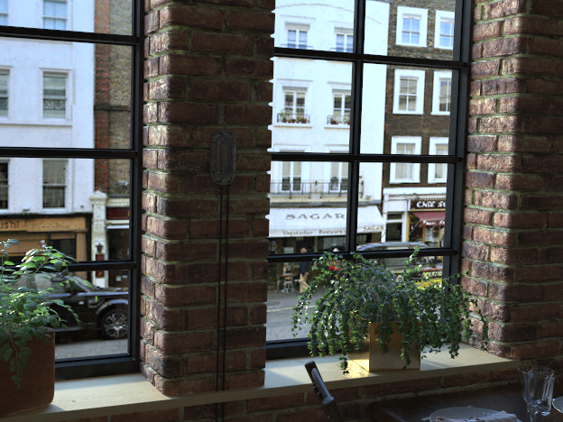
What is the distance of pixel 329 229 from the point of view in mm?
2752

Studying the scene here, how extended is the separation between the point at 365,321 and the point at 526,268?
0.67m

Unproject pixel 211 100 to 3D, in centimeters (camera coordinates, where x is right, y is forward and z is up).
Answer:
(-20, 223, 31)

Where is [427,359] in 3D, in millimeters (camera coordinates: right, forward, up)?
(495, 2721, -504)

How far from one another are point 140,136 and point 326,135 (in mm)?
665

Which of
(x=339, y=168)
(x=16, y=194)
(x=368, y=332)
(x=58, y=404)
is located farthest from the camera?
(x=339, y=168)

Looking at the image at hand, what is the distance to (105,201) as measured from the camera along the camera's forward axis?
7.88 feet

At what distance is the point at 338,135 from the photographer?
108 inches

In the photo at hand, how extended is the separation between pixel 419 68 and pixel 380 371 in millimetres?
1080

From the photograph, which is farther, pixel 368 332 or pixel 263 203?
pixel 368 332

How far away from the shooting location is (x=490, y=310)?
2817 mm

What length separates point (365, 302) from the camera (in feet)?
8.56

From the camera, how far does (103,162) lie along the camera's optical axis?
94.0 inches

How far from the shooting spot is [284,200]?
8.75ft

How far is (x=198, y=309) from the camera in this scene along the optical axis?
7.41ft

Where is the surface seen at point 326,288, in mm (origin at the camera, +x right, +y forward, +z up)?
(155, 2768, -268)

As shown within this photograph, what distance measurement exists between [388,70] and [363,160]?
1.10 ft

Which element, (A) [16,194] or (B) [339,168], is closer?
(A) [16,194]

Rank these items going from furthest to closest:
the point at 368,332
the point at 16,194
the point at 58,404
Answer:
the point at 368,332, the point at 16,194, the point at 58,404

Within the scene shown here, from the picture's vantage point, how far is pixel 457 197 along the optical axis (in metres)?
2.95

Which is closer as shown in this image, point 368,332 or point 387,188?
point 368,332

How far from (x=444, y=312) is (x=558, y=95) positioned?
860 millimetres

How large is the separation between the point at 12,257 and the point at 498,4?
1809mm
